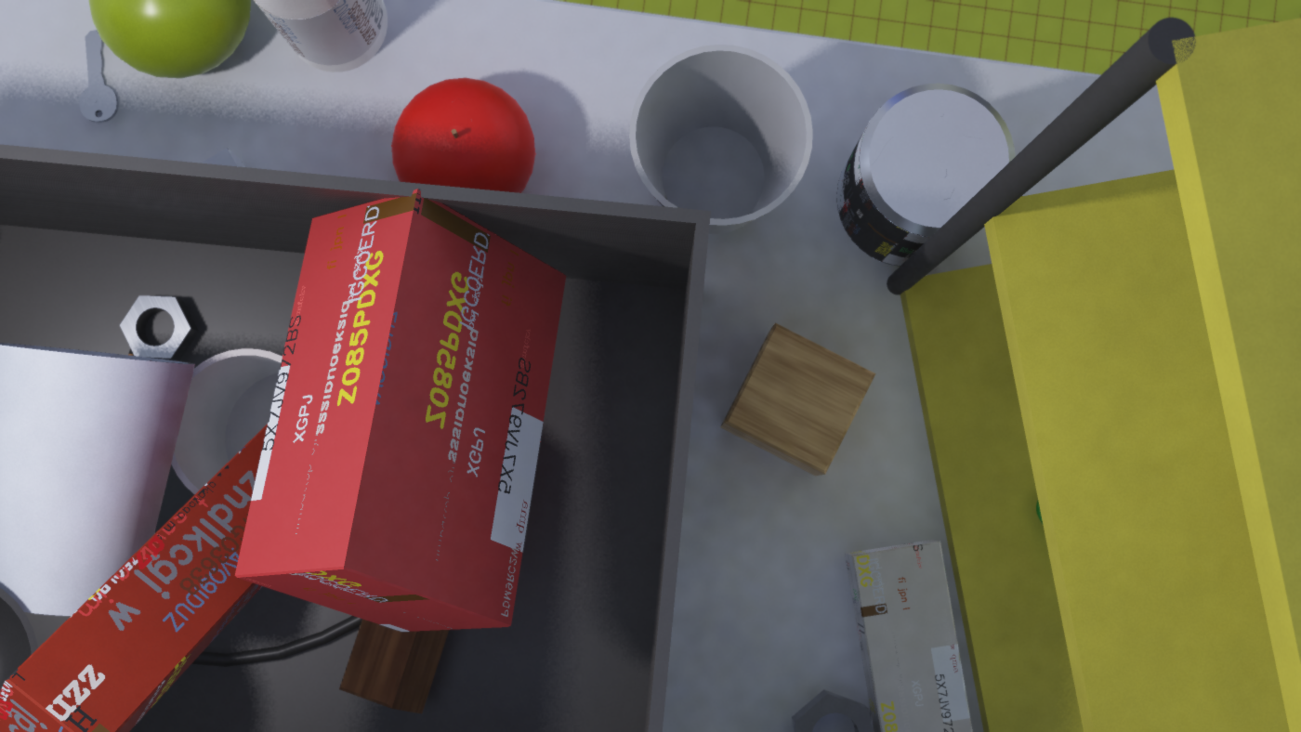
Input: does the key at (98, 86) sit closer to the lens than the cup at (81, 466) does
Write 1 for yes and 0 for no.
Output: 0
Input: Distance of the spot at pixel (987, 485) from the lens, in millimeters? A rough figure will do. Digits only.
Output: 884
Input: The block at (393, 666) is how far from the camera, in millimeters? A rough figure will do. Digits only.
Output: 844
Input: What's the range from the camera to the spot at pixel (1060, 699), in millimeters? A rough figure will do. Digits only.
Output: 875
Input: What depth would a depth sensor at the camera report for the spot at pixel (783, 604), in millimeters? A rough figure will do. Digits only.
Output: 897
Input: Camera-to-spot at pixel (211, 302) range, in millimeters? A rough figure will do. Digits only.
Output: 907
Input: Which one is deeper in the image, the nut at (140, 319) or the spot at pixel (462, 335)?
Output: nut at (140, 319)
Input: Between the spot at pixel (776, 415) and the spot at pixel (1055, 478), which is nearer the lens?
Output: spot at pixel (1055, 478)
